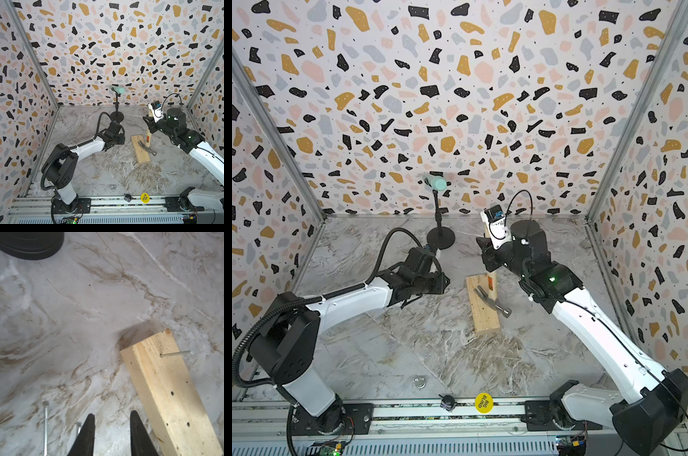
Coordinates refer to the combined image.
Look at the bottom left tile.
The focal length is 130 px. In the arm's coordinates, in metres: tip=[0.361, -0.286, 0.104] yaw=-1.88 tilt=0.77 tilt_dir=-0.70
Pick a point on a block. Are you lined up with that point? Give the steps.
Block: at (169, 392)
Where the gripper would land if it went straight down: (85, 402)
Offset right in the image ≈ 0.110 m
Offset up in the image ≈ 0.011 m
Image right, in the arm's axes = (cos(yaw), sin(yaw)) = (cos(-1.88), sin(-1.88)) = (-0.304, -0.953)
Image up, in the arm's axes = (-sin(yaw), cos(yaw)) = (0.953, -0.304)
Move = offset right · image right + offset up · image up = 0.110 · (-0.304, -0.953) + 0.011 · (0.953, -0.304) = (-0.023, -0.108) m
Goal = tip + move = (0.361, -0.286) + (-0.023, -0.108) = (0.338, -0.394) m
Length of the move = √((-0.023)² + (-0.108)²) = 0.110 m
Lined up (within 0.02 m)? 0.110 ≥ 0.02, so no
